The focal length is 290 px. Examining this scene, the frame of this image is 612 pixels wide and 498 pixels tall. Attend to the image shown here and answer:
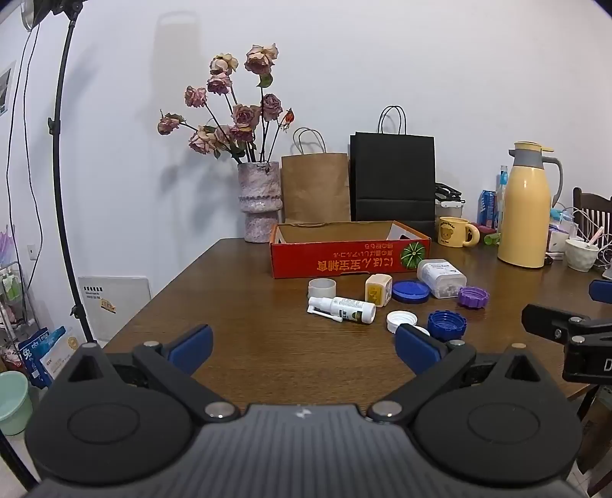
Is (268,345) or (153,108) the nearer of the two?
(268,345)

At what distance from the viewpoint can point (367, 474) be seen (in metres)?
0.04

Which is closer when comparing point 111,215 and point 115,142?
point 115,142

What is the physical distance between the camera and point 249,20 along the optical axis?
74.3 centimetres

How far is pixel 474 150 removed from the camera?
0.86m

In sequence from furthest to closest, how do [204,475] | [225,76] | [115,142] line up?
[115,142]
[225,76]
[204,475]

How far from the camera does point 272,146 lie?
2.881 feet

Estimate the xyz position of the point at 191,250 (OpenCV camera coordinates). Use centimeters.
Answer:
(-41.1, -2.0, 98.2)

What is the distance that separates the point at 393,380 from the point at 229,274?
0.42 m

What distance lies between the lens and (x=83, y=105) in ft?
2.65

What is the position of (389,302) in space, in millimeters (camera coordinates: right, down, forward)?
(137, 75, 443)

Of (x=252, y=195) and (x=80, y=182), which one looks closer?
(x=252, y=195)

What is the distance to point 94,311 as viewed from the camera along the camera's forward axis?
41.49 inches

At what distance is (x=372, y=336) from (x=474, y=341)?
139 mm

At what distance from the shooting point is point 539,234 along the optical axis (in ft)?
1.72

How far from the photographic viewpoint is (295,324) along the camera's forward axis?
0.39 meters

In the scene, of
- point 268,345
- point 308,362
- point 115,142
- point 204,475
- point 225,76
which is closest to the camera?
point 204,475

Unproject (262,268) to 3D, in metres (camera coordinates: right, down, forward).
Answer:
(-0.093, 0.028, 0.624)

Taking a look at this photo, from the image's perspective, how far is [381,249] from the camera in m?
0.55

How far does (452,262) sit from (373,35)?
0.80 meters

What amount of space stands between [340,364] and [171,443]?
277mm

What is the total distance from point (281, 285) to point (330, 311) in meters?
0.15

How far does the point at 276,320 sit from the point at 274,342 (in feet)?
0.18
